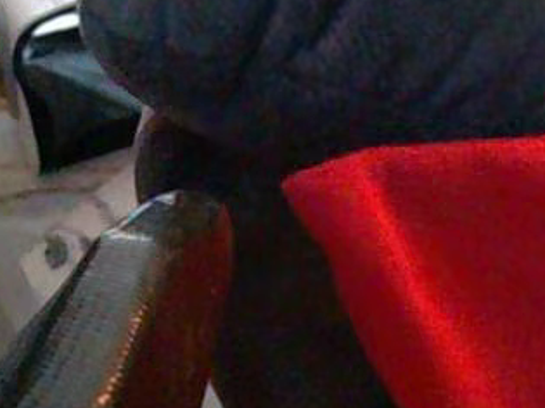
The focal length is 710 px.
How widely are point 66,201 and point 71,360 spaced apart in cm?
91.8

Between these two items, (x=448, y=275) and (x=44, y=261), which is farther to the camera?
(x=44, y=261)

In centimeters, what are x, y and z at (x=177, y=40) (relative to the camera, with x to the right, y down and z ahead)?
(-2.7, -4.7, 20.2)

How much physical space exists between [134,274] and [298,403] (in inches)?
12.60

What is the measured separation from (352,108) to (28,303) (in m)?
0.57

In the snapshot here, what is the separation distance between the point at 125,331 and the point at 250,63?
0.14 meters

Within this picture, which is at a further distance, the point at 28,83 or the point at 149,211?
the point at 28,83

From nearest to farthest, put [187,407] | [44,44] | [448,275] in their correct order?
[187,407] < [448,275] < [44,44]

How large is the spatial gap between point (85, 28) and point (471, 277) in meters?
0.14

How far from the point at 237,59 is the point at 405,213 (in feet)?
0.22

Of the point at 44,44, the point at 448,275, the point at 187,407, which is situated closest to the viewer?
the point at 187,407

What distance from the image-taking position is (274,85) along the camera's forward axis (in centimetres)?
20.5

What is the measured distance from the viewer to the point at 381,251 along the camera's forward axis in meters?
0.17

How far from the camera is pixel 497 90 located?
19.2cm

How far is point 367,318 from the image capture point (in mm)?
179

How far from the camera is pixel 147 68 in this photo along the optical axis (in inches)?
8.39

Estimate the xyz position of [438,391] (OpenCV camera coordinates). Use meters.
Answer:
(0.041, 0.046, 0.171)

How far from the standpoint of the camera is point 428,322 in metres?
0.17

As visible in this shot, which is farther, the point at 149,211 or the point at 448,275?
the point at 448,275

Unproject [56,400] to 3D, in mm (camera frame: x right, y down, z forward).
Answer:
(-18, 16, 62)

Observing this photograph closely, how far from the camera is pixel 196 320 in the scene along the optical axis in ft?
0.28

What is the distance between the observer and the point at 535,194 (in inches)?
6.96

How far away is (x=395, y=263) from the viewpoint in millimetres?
172
